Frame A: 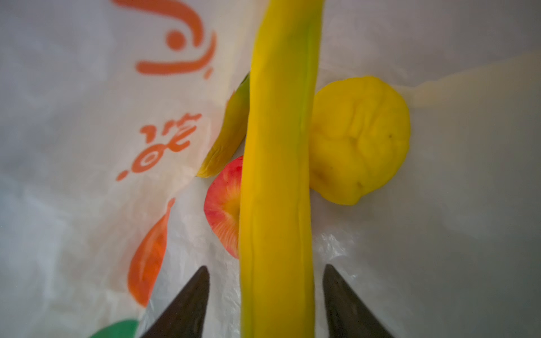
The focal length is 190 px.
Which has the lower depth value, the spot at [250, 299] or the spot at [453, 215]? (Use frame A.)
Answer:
The spot at [250, 299].
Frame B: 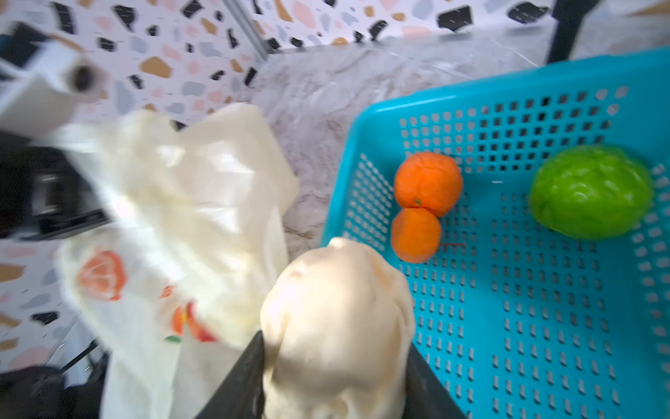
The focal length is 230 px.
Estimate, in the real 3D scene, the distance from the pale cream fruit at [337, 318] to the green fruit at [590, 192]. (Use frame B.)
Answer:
0.221 metres.
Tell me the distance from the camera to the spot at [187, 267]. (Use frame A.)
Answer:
0.192 metres.
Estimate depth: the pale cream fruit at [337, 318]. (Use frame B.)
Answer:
0.071 metres.
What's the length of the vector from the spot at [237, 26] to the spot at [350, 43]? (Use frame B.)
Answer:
0.337 metres.
